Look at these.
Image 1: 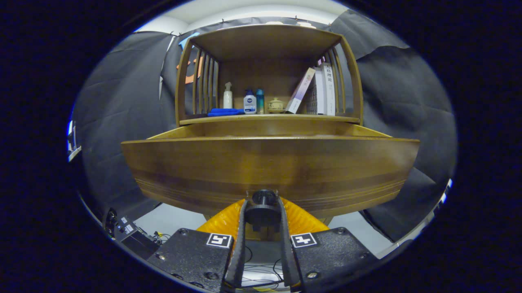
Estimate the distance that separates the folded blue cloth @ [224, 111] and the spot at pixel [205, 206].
about 451 mm
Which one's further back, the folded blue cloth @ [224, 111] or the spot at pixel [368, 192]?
the folded blue cloth @ [224, 111]
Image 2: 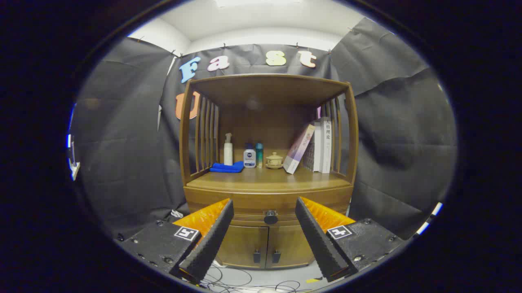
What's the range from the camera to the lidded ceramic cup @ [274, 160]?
about 664 mm
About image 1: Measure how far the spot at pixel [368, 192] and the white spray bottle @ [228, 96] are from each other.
about 671 mm
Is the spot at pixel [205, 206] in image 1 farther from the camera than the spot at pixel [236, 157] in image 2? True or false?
false
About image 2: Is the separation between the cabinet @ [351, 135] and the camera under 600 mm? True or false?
true
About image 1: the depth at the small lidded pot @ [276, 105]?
about 563 mm
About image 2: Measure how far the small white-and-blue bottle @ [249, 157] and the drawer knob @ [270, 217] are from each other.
about 397 mm
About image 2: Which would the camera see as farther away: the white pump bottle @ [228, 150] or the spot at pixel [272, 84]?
the white pump bottle @ [228, 150]
